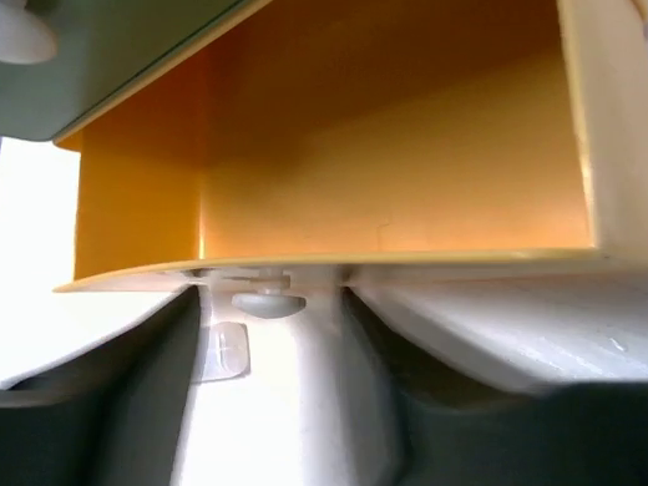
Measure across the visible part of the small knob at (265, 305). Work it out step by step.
Actual size ≈ 2.1 cm
Opposite edges: (232, 304), (303, 308)
Size in the image = √((303 − 232)² + (308 − 304)²) = 71 px
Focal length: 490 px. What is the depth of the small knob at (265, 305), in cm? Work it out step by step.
Depth = focal length × actual size / size in the image = 490 × 2.1 / 71 = 14.5 cm
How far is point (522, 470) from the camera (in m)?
0.039
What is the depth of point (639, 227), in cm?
9.2
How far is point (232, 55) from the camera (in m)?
0.229
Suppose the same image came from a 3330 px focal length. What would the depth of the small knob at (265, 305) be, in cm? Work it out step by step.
Depth = focal length × actual size / size in the image = 3330 × 2.1 / 71 = 98.5 cm
